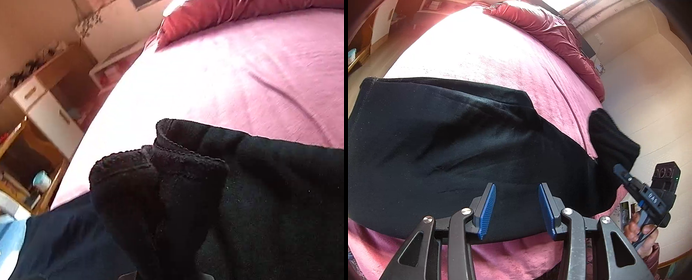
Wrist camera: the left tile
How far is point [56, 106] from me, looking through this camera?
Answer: 158.3cm
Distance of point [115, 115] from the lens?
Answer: 64.5cm
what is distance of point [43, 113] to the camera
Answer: 145.3cm
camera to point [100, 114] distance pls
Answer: 72.9cm
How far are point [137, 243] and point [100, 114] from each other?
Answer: 70.1cm
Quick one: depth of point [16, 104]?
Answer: 129.2cm
